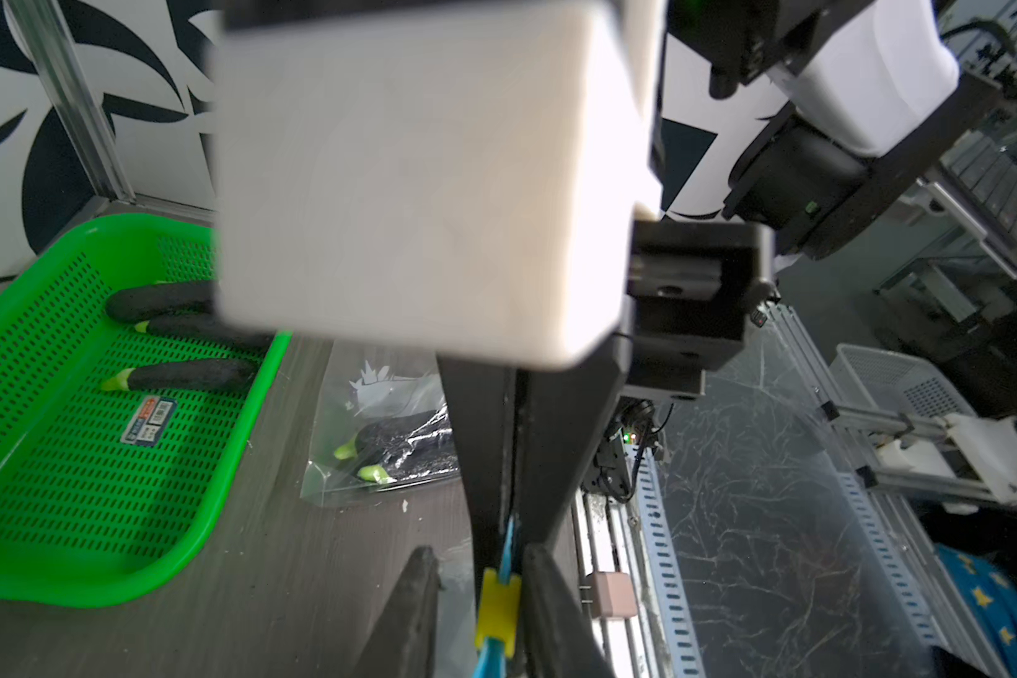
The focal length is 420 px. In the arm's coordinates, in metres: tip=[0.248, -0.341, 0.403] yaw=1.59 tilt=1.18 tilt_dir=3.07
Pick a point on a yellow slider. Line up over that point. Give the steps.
Yellow slider: pixel (497, 612)
Where the gripper would land: (473, 572)
Offset right in the image ≈ 0.006 m
Offset up in the image ≈ -0.007 m
Image right, in the arm's axes = (cos(yaw), sin(yaw)) = (cos(1.59), sin(1.59)) = (-0.019, 1.000)
Image up, in the arm's axes = (-sin(yaw), cos(yaw)) = (-1.000, -0.019)
Move = offset right × image right + offset up × image up = 0.006 × (-0.019, 1.000) + (-0.007) × (-1.000, -0.019) = (0.007, 0.006) m
Goal = tip + move = (0.248, -0.341) + (0.007, 0.006) = (0.255, -0.335) m
Distance to move = √(0.007² + 0.006²) = 0.009 m
Lined up before the move (within 0.02 m)? 0.009 < 0.02, so yes
